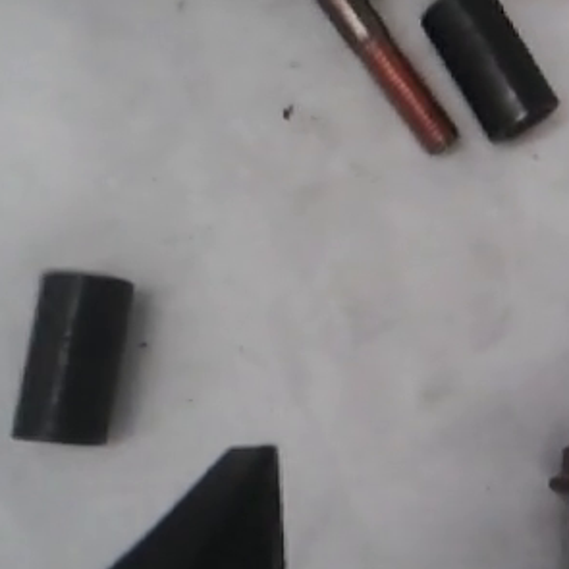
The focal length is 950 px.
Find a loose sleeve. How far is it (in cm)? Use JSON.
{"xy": [74, 355], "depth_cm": 18.8}
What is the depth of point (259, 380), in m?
0.20
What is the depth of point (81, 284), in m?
0.19
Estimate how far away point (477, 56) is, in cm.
21.0
